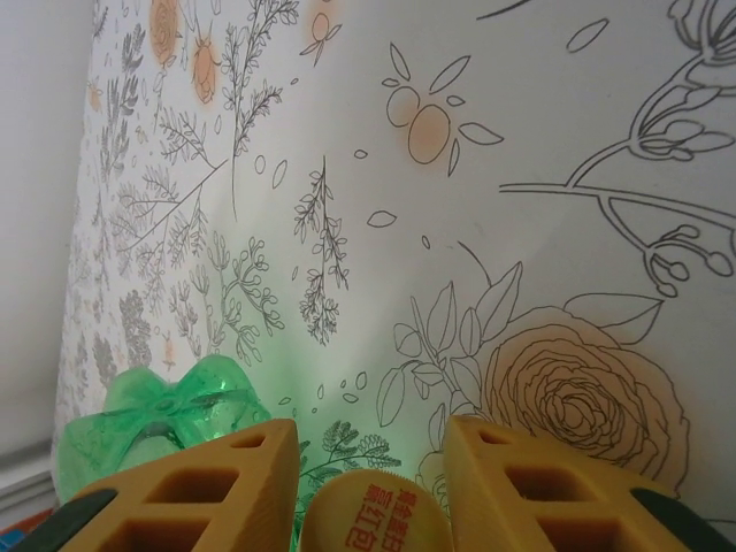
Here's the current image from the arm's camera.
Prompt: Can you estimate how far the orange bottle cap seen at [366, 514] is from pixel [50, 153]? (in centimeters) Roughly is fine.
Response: Close to 39 cm.

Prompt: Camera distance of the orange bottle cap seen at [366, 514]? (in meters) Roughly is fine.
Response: 0.08 m.

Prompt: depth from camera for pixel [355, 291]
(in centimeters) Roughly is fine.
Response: Around 13 cm.

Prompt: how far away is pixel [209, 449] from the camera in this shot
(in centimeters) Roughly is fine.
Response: 8 cm.

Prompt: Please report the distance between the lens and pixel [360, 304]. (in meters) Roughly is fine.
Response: That's 0.13 m.

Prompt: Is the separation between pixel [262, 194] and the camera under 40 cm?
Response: Yes.

